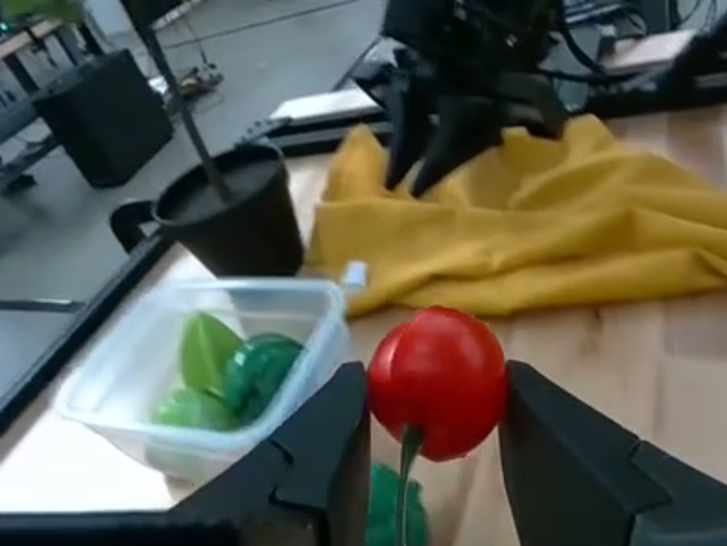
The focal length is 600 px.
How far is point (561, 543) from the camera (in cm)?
7.5
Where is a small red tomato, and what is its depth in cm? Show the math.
Location: (436, 362)
Edge pixels: (391, 332), (490, 431)
Apparent span = √((490 - 391)² + (431 - 332)²) = 140 px
Real span ≈ 2.2 cm
Depth = focal length · real span / apparent span = 600 · 2.2 / 140 = 9.4 cm
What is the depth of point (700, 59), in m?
0.518
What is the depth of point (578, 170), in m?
0.493
